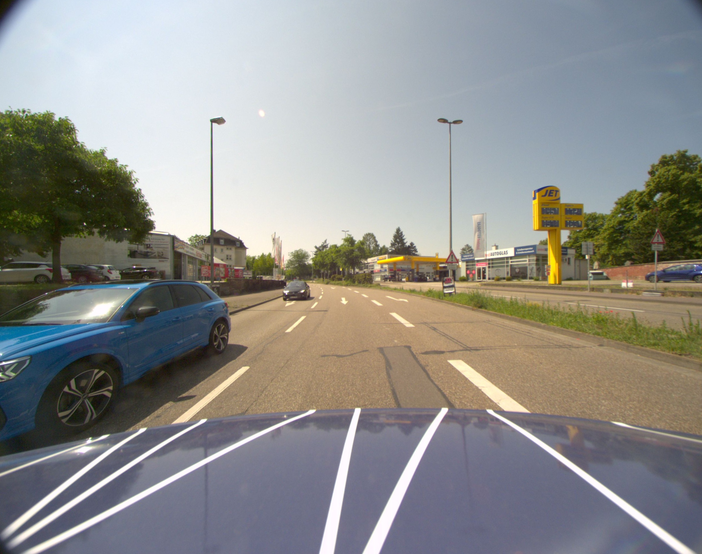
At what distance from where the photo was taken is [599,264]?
4672cm

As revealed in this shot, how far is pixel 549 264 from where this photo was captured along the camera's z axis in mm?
20711

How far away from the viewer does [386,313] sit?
11470 millimetres

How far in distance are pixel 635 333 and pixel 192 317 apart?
906 cm

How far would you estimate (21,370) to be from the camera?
2.40 metres

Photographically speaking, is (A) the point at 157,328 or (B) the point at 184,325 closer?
(A) the point at 157,328

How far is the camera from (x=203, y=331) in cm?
496

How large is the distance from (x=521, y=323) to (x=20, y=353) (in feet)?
32.4

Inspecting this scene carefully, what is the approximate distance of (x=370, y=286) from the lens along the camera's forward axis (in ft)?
109

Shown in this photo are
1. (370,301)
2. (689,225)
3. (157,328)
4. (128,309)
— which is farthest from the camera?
(689,225)

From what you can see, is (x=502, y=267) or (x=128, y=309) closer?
(x=128, y=309)

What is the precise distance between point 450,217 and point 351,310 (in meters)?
7.77

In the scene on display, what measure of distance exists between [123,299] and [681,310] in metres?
17.0

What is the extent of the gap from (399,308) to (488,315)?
433 cm

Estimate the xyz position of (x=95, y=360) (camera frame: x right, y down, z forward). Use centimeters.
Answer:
(-284, 94, 295)

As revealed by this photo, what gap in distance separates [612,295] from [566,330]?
13.1m

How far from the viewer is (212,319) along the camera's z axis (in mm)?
5279

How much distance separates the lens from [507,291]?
2098 cm

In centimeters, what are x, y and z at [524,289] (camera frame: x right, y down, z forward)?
(1510, 108, 2186)

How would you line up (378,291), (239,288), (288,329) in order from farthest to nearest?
(378,291) > (239,288) > (288,329)

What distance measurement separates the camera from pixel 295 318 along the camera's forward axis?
11007mm

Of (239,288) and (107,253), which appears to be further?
(107,253)

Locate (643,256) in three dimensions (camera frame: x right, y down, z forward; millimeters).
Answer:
(39305, -2690, 33292)
